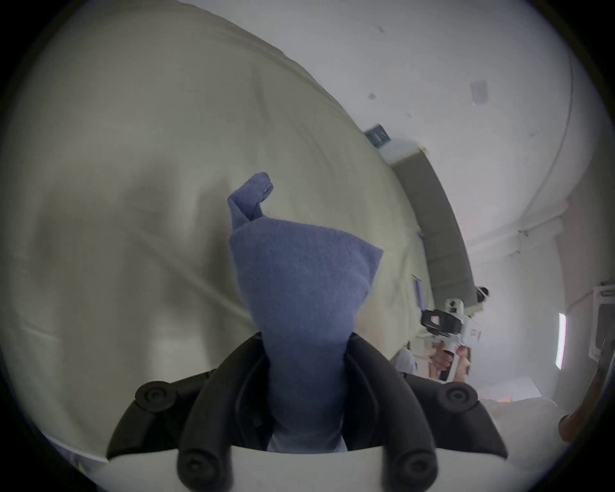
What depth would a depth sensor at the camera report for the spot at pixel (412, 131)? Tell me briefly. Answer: I'd estimate 101.4 cm.
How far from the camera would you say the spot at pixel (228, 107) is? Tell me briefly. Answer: The camera is 18.7 cm from the spot at pixel (228, 107).
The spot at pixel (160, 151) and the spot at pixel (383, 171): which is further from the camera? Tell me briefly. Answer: The spot at pixel (383, 171) is the more distant one.
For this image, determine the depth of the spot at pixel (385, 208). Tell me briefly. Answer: About 60.9 cm.
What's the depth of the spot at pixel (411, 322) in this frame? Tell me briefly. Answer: About 54.0 cm from the camera.
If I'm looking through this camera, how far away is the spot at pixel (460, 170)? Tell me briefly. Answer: I'd estimate 132.7 cm.
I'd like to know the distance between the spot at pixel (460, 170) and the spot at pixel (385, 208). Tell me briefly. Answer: Around 160.9 cm, point to point.
